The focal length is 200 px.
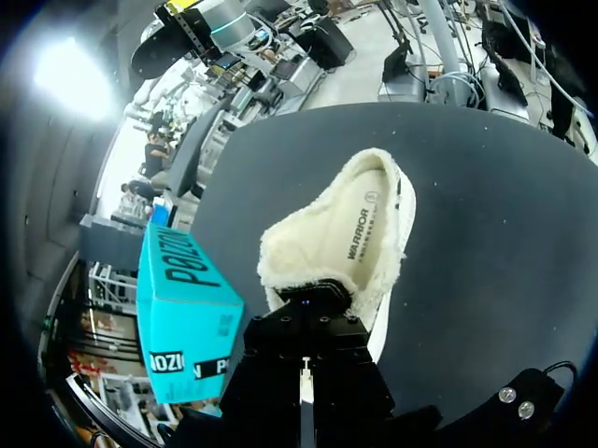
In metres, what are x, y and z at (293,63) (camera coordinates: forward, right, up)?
(1.428, -0.109, 1.634)

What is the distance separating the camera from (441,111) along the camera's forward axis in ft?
0.567

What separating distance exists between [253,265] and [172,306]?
15.1cm

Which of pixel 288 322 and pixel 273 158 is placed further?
pixel 273 158

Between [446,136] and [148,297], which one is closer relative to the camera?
[446,136]

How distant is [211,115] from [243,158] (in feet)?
3.223

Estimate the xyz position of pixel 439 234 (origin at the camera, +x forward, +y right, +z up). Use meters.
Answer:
(0.158, 0.129, -0.004)

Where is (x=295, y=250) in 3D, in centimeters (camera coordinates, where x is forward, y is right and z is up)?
(14.8, -0.7, -1.5)

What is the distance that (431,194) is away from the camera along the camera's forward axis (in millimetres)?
171

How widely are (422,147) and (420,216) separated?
0.086 m

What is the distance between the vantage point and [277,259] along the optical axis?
0.139m

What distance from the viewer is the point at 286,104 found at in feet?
5.653

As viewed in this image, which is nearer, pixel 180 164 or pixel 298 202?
pixel 298 202

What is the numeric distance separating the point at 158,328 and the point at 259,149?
402mm

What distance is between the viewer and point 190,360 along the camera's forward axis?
239mm

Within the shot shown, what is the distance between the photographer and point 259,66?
1.498 m

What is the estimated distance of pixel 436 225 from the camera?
0.530 feet

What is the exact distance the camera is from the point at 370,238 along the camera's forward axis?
6.50 inches

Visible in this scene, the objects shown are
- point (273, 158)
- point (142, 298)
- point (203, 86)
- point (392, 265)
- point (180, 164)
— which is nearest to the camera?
point (392, 265)

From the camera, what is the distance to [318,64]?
5.135 feet

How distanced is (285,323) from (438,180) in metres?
0.196

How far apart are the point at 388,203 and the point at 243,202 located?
12.52 inches

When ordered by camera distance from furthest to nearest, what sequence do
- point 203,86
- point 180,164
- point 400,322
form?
point 203,86 > point 180,164 > point 400,322
